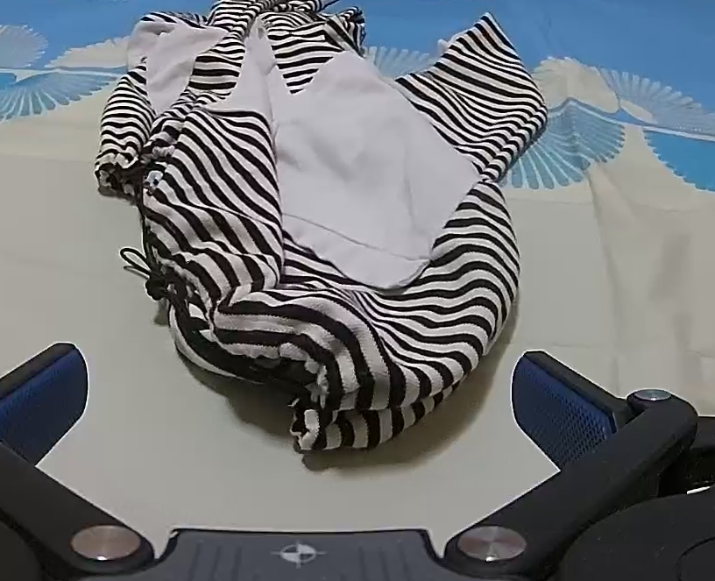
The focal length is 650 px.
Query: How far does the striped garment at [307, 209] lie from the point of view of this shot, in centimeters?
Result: ~53.6 cm
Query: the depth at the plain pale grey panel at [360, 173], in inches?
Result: ~22.0 in
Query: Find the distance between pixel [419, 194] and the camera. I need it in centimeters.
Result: ~50.1 cm
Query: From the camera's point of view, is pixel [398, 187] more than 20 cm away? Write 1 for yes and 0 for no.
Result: 1
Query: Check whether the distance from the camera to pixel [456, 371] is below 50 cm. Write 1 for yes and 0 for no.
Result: 1
